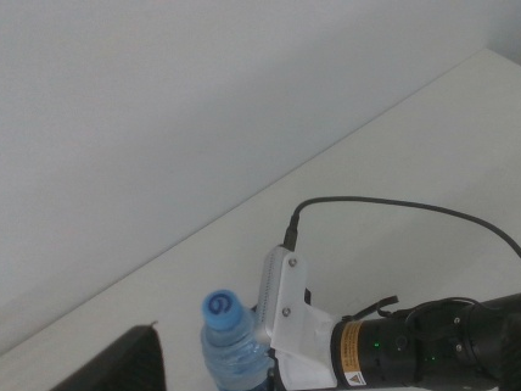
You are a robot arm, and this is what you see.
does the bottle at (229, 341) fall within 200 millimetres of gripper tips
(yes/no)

No.

